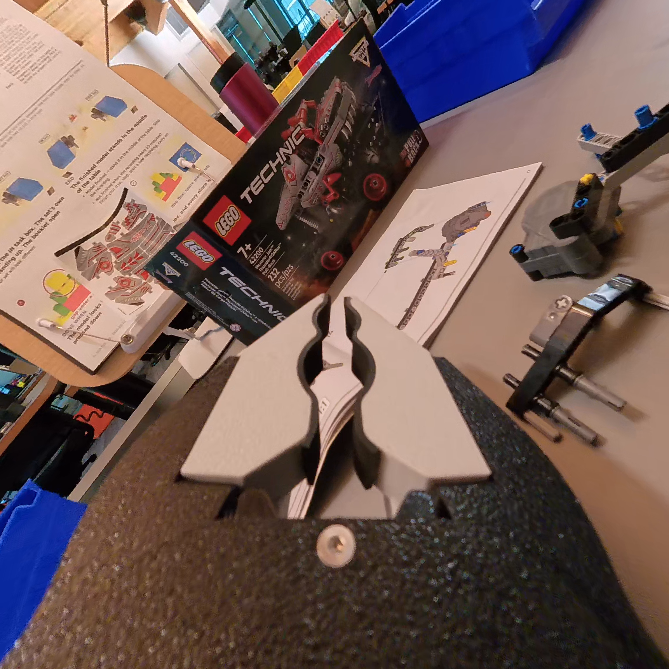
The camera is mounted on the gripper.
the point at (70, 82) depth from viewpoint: 35.7 cm
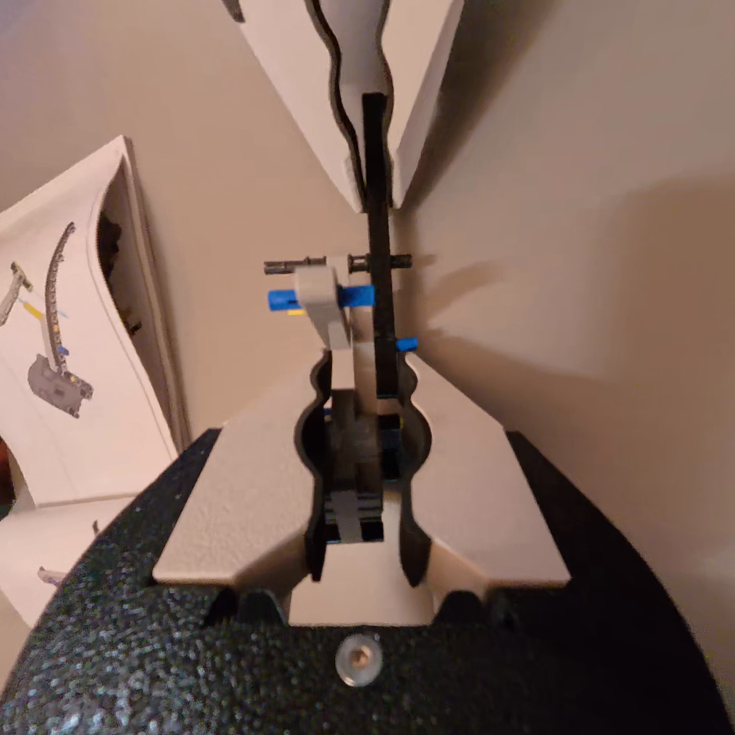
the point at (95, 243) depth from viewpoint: 18.7 cm
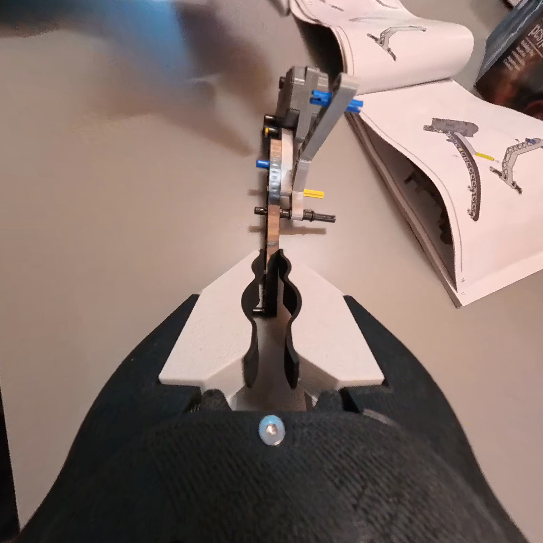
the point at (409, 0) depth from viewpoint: 26.4 cm
